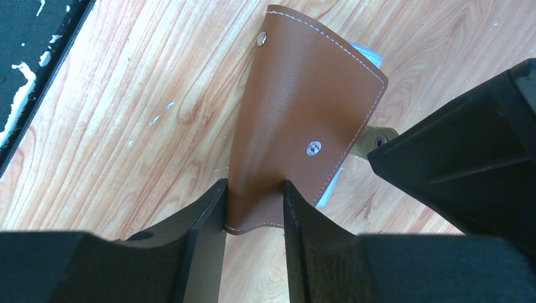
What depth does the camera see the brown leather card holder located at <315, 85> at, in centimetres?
13.0 centimetres
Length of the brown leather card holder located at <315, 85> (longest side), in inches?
4.1 inches
